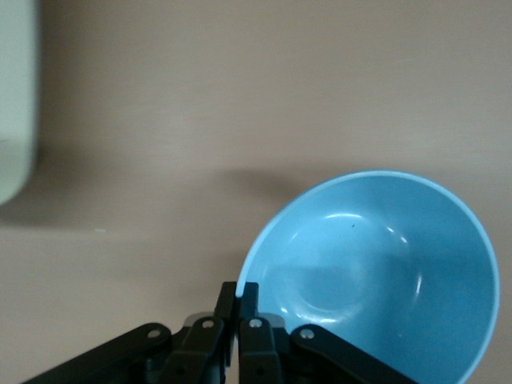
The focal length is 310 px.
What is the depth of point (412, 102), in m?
0.240
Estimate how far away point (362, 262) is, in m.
0.193
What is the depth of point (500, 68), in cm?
23.9
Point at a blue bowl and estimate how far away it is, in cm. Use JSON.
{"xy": [378, 258], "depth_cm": 19.2}
